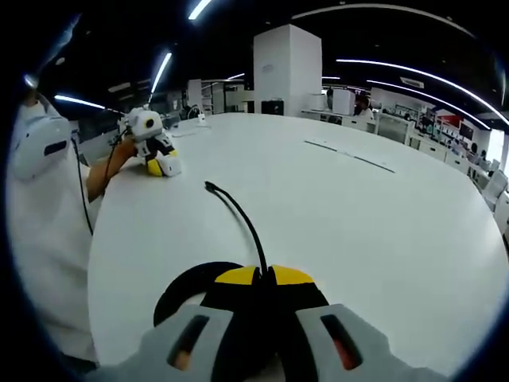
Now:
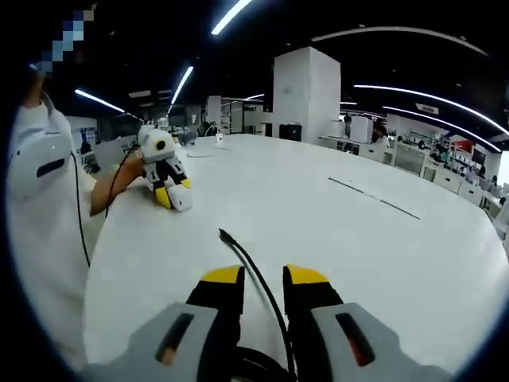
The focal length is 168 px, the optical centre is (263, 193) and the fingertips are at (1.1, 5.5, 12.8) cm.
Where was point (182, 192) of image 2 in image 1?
[171, 159]
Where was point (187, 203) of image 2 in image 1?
[176, 168]
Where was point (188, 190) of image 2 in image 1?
[177, 158]
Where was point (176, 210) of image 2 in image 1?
[167, 176]
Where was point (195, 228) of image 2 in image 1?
[185, 190]
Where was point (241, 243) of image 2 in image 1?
[224, 189]
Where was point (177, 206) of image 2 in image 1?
[168, 172]
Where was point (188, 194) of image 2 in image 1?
[177, 161]
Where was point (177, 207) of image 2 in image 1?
[168, 173]
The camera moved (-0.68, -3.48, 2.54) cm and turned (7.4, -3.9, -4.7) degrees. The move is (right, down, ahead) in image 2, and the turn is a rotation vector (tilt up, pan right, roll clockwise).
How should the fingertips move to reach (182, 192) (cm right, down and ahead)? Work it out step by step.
In image 1: (171, 159)
Lens distortion: too large to triangulate
Depth ≈ 28.8 cm
Right of the camera ≈ -15.2 cm
Down from the camera ≈ -0.2 cm
From the fingertips = (right, down, depth) - fingertips = (-15.2, -0.2, 28.8) - (1.1, 5.5, 12.8) = (-16.3, -5.7, 16.0) cm
Between the fingers? no
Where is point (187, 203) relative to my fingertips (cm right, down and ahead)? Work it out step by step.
In image 1: (176, 168)
Lens distortion: too large to triangulate
Depth ≈ 28.9 cm
Right of the camera ≈ -14.2 cm
Down from the camera ≈ 1.7 cm
From the fingertips = (right, down, depth) - fingertips = (-14.2, 1.7, 28.9) - (1.1, 5.5, 12.8) = (-15.3, -3.8, 16.1) cm
Between the fingers? no
